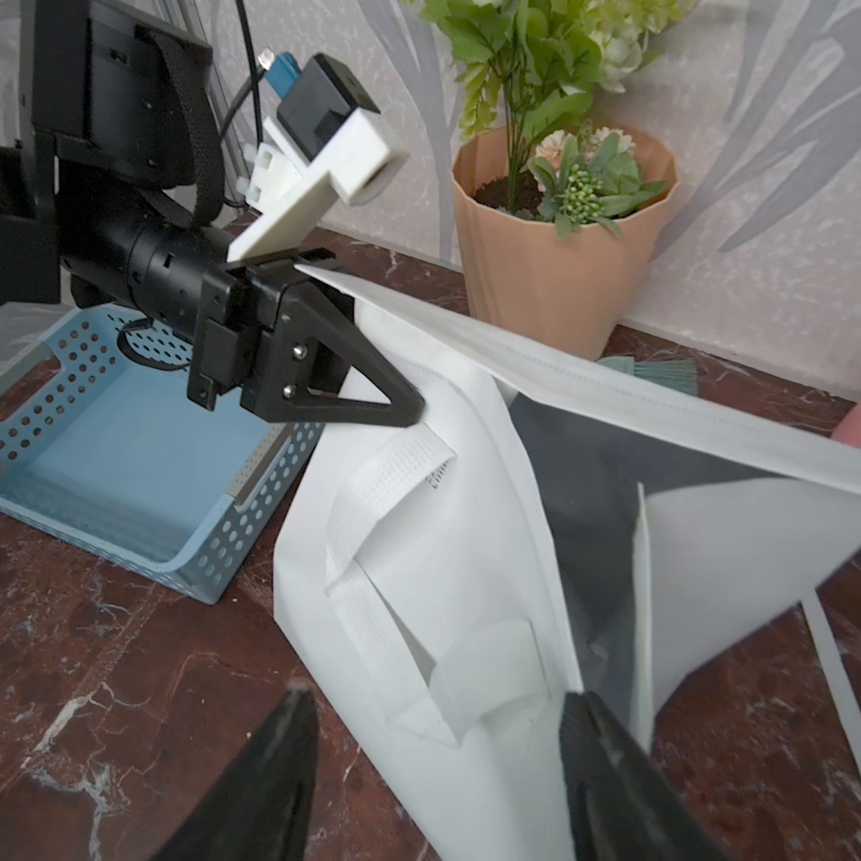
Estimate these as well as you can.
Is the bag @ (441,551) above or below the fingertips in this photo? above
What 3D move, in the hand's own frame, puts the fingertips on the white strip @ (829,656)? right 28.5 cm; down 20.5 cm; forward 18.9 cm
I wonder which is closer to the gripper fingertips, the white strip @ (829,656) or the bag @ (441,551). bag
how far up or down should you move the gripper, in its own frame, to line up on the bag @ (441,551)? down 6.6 cm
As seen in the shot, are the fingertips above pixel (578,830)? yes
